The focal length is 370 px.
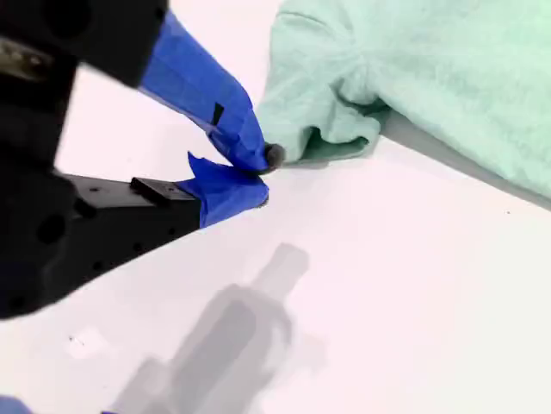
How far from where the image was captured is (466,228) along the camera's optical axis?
0.442 feet

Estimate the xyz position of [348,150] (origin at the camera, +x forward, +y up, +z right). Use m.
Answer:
(0.174, 0.025, 0.025)

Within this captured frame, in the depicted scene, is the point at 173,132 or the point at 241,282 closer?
the point at 241,282

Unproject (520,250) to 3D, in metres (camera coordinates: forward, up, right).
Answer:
(0.125, -0.019, 0.074)

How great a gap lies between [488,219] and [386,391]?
72mm

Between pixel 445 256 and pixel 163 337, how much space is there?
0.121 metres

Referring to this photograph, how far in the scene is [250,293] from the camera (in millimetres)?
154

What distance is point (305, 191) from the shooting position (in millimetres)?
172

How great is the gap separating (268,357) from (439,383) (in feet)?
0.193

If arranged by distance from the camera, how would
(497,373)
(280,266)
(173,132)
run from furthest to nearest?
1. (173,132)
2. (280,266)
3. (497,373)

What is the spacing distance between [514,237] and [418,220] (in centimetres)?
3.1

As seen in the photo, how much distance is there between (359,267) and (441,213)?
3.8 cm

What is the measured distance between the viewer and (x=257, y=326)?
5.75 inches

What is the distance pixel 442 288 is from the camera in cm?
12.8

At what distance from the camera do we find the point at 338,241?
15.1cm

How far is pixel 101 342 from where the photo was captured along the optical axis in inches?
6.81

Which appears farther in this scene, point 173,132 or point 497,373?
point 173,132

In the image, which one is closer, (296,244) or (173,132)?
(296,244)

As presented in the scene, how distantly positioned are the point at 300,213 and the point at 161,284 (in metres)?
0.076

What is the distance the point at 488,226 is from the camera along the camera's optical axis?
13.2 centimetres

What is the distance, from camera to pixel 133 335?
16.8 cm

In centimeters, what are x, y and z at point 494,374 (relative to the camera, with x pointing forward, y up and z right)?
(11.1, -5.6, 5.8)

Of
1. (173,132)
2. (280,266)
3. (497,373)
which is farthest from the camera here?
(173,132)
